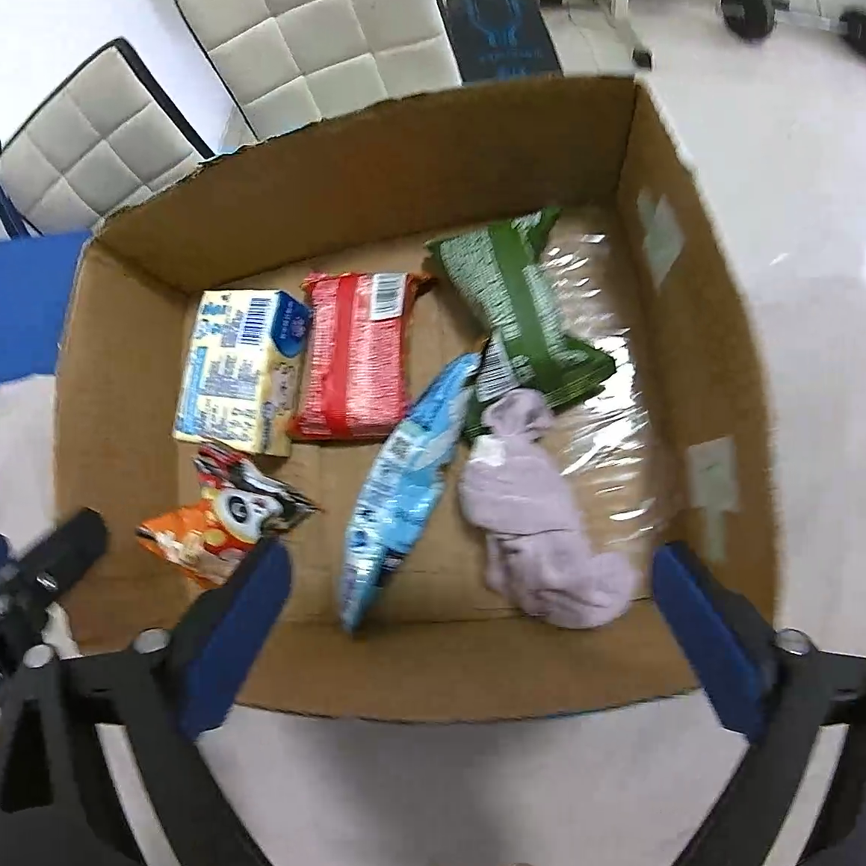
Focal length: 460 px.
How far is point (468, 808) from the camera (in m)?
0.197
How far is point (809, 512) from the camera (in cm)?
20.7
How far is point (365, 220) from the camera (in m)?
0.243
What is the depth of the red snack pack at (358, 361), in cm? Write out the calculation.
Real size ≈ 8.4 cm
Edges: (350, 439), (367, 274)
Size in pixels = √((367 - 350)² + (439 - 274)²) = 166 px
Depth = focal length · real size / size in pixels = 460 · 8.4 / 166 = 23.3 cm
